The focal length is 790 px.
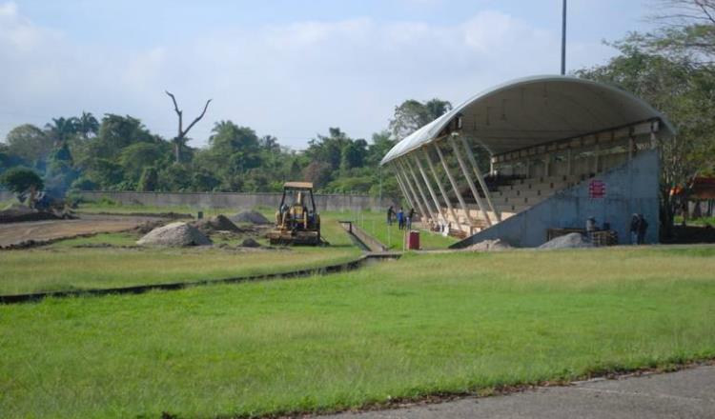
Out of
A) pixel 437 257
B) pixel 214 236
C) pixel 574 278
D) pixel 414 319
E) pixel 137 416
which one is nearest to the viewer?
pixel 137 416

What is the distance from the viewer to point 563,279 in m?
19.7

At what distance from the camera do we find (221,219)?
4362cm

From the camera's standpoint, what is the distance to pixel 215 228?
4288 centimetres

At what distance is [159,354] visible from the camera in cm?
1020

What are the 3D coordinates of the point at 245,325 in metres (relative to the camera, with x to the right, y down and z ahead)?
(-1.79, 1.85, 12.62)

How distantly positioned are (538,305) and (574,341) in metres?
4.25

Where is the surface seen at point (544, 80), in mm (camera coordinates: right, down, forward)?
(8407, -5797, 35531)

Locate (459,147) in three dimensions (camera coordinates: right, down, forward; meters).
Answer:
(8.04, -4.90, 62.09)

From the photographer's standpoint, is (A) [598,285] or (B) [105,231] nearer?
(A) [598,285]

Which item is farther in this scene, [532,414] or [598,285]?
[598,285]

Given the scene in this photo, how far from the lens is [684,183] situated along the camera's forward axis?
45.2m

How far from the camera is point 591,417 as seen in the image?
695 centimetres

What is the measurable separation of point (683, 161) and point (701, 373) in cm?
3608

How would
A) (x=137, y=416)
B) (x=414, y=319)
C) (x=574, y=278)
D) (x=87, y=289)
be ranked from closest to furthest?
(x=137, y=416), (x=414, y=319), (x=87, y=289), (x=574, y=278)

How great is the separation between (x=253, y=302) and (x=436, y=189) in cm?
5157

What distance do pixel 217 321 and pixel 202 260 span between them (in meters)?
12.2

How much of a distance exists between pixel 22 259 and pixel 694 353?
20.1 meters

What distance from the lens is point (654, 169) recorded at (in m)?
35.8

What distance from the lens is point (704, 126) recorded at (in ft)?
126

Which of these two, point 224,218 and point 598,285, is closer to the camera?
point 598,285

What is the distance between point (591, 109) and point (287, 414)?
3521 cm

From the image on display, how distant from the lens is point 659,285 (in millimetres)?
18453
